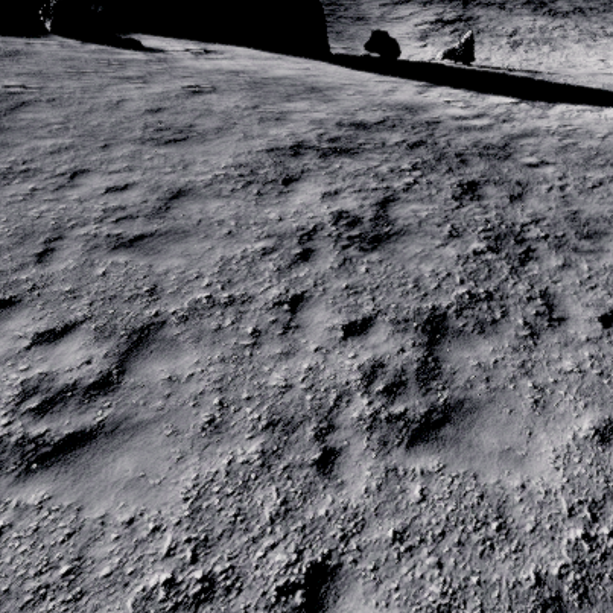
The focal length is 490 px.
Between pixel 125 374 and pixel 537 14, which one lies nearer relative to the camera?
pixel 125 374

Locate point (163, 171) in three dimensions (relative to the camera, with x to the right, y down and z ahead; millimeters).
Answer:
(-2884, -2761, 10718)

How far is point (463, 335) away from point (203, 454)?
397 cm

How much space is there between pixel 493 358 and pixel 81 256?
21.7 feet

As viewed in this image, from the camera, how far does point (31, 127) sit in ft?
39.5

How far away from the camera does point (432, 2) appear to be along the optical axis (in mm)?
56800

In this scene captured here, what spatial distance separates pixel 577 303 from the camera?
7.60 metres

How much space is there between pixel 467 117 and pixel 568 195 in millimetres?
5352

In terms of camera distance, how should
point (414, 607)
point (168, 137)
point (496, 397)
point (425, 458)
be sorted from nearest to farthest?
point (414, 607) → point (425, 458) → point (496, 397) → point (168, 137)

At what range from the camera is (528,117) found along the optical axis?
15.2 m

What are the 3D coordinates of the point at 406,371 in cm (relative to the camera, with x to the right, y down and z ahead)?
(138, 90, 643)

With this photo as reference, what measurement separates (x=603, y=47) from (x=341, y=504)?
55062 millimetres

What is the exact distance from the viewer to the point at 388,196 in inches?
405

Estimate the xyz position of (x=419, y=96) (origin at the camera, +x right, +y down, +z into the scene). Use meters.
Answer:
(3.96, -7.19, 16.94)

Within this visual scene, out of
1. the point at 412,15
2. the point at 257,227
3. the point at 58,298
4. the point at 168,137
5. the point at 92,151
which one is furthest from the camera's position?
the point at 412,15

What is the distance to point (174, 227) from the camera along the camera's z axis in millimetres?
9052

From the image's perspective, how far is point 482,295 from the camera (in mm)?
7721

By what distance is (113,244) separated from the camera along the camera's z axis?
860 centimetres

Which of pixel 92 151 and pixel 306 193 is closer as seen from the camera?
pixel 306 193

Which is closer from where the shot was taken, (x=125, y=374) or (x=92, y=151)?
(x=125, y=374)

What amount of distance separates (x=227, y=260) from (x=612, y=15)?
241 feet

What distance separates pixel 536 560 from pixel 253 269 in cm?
573

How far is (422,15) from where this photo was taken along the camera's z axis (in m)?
53.4
